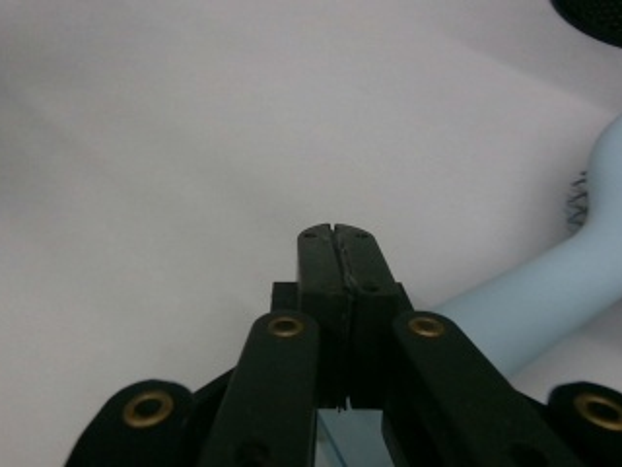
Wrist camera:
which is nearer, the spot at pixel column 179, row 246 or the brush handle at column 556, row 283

The brush handle at column 556, row 283

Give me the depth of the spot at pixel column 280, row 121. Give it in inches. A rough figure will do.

7 in

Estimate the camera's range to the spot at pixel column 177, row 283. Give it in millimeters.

144 mm

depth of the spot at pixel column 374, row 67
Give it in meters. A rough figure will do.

0.20 m

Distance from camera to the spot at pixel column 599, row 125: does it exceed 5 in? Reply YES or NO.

YES

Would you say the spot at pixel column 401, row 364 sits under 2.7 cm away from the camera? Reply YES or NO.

NO

